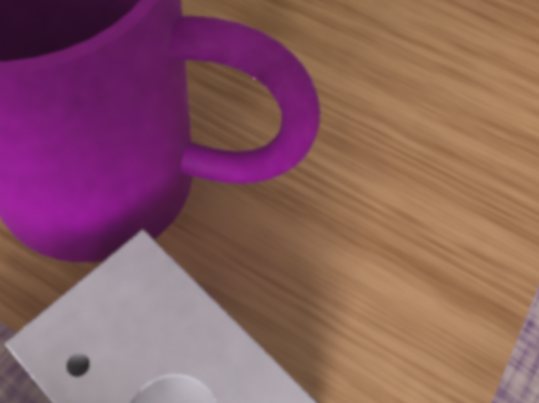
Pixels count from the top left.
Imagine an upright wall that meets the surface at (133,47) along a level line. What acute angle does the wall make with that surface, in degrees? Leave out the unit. 0
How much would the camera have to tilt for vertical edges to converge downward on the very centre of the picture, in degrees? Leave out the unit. 28
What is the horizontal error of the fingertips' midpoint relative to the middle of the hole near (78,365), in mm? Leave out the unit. 38
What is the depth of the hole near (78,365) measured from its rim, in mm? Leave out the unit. 11
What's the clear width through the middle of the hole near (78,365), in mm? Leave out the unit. 6
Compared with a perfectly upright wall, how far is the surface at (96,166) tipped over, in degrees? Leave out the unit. 0
